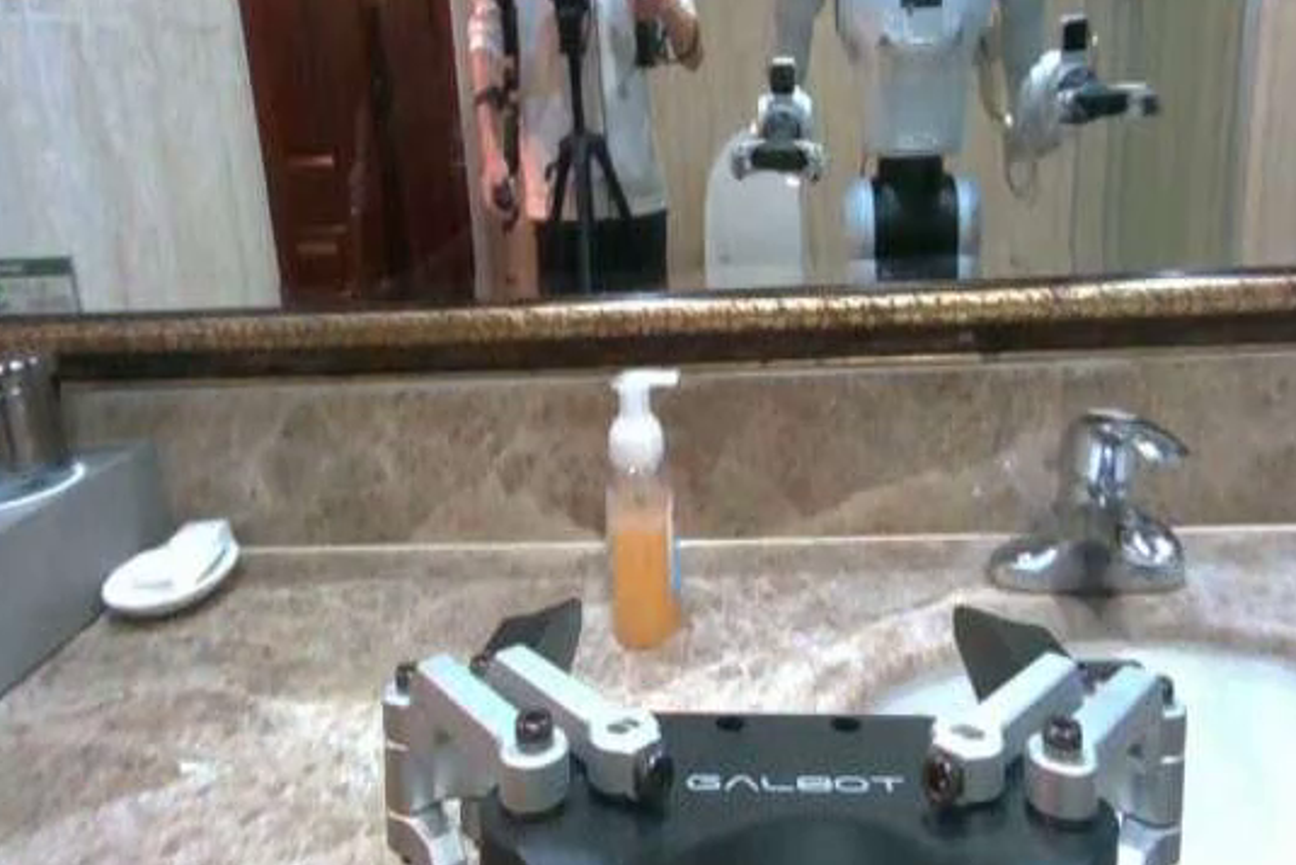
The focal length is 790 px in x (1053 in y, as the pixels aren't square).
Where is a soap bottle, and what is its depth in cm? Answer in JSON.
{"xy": [640, 539], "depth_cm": 53.6}
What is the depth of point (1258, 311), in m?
0.60
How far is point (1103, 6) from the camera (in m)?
2.46
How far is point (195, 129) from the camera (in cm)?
104.9
